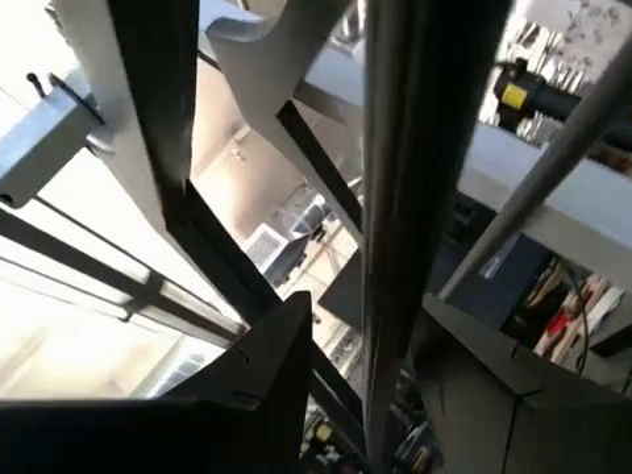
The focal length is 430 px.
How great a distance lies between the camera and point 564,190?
0.146 m

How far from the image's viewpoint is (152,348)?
10.056 ft

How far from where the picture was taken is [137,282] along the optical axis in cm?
162.2

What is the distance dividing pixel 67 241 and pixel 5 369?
4.465ft

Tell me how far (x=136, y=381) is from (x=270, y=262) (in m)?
1.276

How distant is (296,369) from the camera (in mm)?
76

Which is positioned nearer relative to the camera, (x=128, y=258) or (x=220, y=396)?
(x=220, y=396)

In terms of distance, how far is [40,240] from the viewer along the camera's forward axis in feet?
3.895

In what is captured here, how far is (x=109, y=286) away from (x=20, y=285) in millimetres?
896

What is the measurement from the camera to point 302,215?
3.318 m

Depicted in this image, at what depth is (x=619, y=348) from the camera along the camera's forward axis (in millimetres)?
606

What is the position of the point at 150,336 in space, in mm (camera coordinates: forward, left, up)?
(3026, 1168, -702)

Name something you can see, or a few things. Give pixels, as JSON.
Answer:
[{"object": "dark bar", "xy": [391, 157]}]

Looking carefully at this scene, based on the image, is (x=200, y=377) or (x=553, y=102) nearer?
(x=200, y=377)

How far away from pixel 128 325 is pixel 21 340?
678 mm

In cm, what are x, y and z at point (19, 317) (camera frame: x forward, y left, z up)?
(211.9, 147.2, -40.2)

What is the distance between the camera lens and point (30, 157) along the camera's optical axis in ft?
0.705

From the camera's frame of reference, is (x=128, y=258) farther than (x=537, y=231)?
Yes
